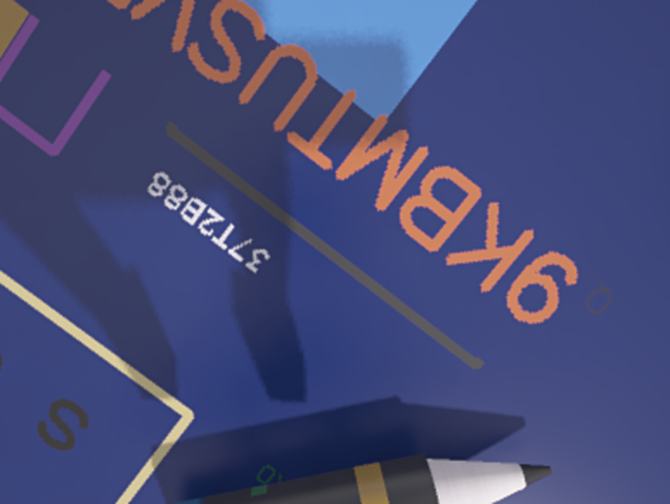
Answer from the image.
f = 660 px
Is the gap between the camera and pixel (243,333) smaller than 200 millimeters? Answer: yes
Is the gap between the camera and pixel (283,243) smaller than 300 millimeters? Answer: yes
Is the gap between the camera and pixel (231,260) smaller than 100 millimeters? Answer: no
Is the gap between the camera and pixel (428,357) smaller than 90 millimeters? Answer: no
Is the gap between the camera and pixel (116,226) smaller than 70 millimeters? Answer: no
